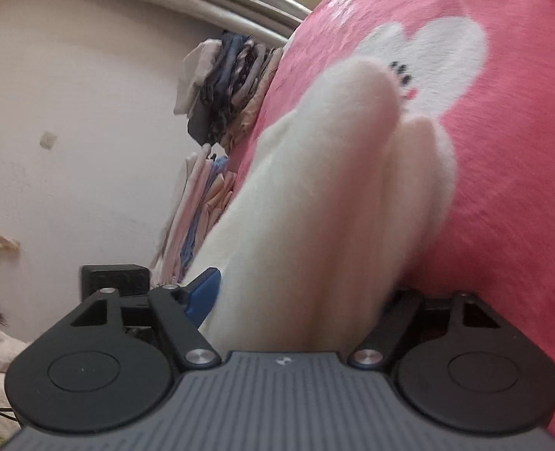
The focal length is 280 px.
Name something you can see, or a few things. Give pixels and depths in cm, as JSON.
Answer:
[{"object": "white garment", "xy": [317, 201], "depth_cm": 7.6}]

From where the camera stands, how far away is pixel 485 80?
0.104 m

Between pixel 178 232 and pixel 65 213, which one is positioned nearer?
pixel 178 232

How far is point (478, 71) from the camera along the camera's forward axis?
0.110 m

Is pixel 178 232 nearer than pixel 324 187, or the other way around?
pixel 324 187

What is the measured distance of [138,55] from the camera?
141.2cm

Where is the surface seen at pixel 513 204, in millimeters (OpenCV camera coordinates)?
(88, -7, 80)

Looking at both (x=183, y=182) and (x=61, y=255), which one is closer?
(x=183, y=182)

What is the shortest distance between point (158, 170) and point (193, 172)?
3.454 feet

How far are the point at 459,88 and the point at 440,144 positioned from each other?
1.58 inches

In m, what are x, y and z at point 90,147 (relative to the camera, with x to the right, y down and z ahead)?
(-1.028, -0.411, 1.292)

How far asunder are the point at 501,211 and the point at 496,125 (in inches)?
1.66

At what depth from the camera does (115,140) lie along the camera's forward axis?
4.440ft

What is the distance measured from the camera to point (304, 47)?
481 mm

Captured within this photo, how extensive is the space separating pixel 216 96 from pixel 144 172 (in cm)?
100.3

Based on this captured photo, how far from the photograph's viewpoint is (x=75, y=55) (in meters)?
1.230

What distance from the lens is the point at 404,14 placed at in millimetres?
195

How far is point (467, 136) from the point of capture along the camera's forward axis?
109mm
